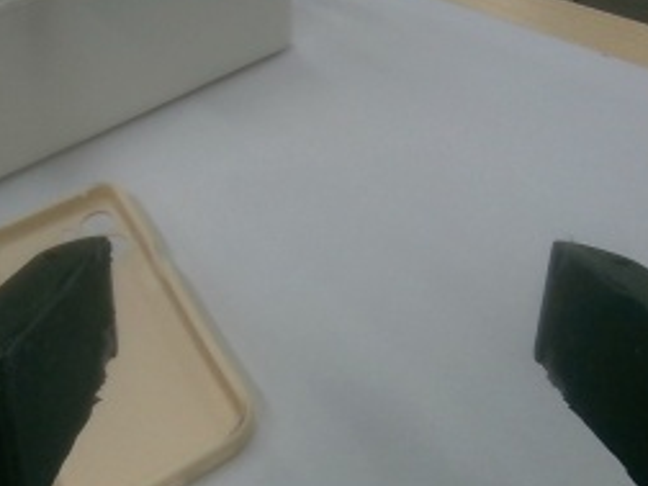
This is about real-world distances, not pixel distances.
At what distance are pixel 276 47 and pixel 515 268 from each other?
223mm

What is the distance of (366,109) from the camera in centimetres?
34.1

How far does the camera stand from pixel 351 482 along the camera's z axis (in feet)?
0.636

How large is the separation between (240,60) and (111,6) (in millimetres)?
97

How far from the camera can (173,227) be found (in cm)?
28.0

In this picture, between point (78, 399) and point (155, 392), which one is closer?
point (78, 399)

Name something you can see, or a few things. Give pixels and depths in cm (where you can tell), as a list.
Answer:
- case [127,366]
- white bin [50,42]: 27.6 cm

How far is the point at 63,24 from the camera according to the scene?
0.903 ft

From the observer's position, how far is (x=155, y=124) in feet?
1.111

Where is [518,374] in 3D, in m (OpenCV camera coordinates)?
(0.073, 0.050, 0.220)

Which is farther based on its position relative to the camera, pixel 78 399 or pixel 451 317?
pixel 451 317

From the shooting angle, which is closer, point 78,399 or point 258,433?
point 78,399

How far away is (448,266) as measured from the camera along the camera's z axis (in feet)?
0.841

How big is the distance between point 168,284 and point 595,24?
1.237ft

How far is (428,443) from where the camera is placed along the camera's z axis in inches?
7.97

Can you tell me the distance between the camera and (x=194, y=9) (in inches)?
12.54

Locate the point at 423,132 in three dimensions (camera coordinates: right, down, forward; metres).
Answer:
(0.056, -0.063, 0.323)

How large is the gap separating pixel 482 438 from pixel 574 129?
0.633ft
